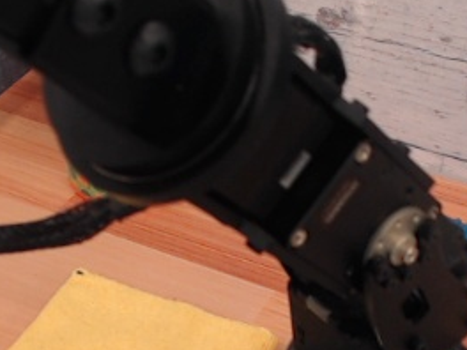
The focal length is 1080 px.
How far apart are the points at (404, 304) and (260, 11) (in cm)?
9.7
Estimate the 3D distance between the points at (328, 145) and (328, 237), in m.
0.020
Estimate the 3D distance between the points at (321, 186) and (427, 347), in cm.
7.6
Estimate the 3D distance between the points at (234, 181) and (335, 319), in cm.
7.4
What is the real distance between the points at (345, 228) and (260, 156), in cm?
3.2
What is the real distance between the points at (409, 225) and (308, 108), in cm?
4.9
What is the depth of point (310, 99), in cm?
21.4
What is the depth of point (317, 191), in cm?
22.5
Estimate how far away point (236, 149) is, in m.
0.186
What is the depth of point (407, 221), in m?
0.252
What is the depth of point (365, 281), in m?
0.257
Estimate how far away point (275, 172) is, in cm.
21.9
